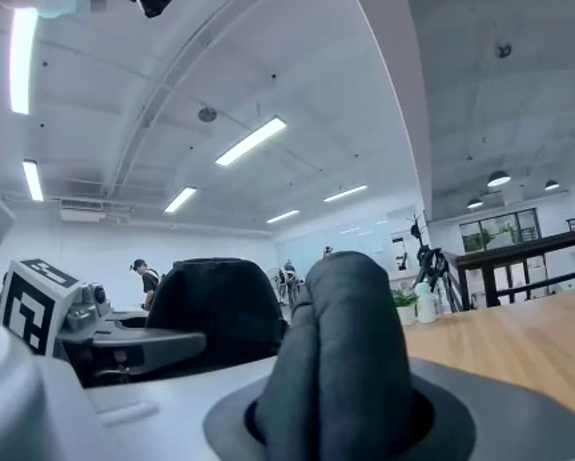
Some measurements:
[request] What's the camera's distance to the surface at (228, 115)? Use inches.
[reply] 128.5 in
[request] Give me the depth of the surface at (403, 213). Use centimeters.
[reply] 534.6 cm
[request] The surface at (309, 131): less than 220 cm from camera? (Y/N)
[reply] N
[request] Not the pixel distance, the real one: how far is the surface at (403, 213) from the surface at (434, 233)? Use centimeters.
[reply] 180.1 cm
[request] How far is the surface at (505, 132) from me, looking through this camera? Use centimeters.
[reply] 288.0 cm
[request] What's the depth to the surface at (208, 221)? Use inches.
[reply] 244.6 in
